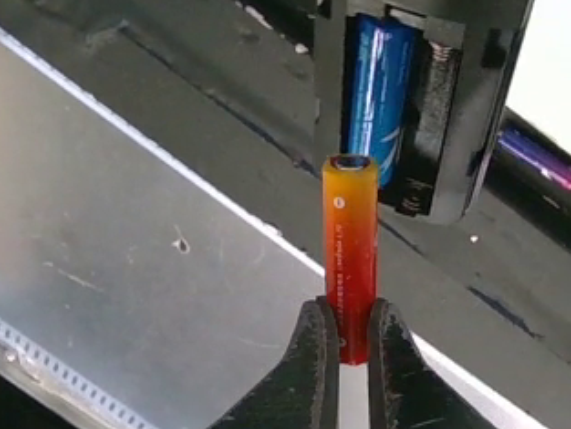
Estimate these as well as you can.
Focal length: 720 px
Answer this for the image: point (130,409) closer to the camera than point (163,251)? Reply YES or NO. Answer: NO
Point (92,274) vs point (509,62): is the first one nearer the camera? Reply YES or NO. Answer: NO
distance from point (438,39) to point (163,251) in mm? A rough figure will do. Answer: Around 400 mm
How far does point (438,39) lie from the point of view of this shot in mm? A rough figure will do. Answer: Around 119 mm
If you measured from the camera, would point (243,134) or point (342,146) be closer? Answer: Point (342,146)
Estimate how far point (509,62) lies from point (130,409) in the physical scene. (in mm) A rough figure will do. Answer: Around 641 mm
